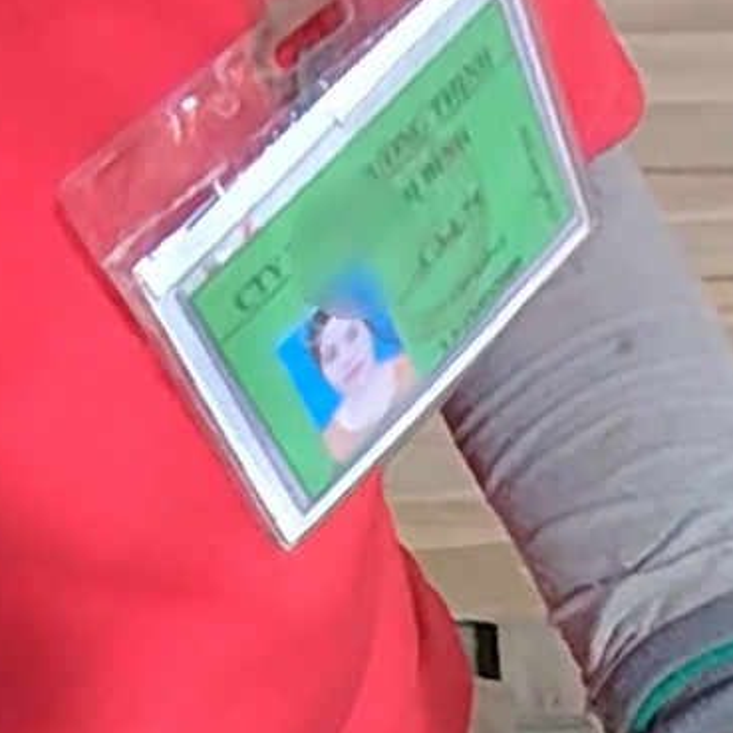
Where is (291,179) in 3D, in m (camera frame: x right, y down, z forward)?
(-0.012, -0.030, 0.230)

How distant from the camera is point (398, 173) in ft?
0.815

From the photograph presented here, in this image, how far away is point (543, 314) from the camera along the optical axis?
0.350m

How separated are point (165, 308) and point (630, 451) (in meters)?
0.139

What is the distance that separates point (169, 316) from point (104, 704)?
0.211ft

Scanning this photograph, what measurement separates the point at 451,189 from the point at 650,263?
4.48 inches

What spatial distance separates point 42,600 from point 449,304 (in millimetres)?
95

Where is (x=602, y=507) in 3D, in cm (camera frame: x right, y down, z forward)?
(5.5, 3.3, 32.1)

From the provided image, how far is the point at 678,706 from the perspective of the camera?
0.921 ft

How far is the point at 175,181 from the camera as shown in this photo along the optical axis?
21.8cm

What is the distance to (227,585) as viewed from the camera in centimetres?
23.8

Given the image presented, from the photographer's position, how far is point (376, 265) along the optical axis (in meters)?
0.249

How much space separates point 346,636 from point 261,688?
0.025 metres

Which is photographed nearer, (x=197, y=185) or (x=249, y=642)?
(x=197, y=185)

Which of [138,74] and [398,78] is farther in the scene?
[398,78]

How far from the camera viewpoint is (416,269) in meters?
0.257

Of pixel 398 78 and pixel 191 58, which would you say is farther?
pixel 398 78

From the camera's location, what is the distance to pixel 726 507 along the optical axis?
0.308m

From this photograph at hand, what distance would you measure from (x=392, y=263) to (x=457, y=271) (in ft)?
0.060

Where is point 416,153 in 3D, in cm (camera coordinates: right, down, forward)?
(0.9, -3.7, 25.0)

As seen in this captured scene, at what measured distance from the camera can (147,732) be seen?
0.767ft
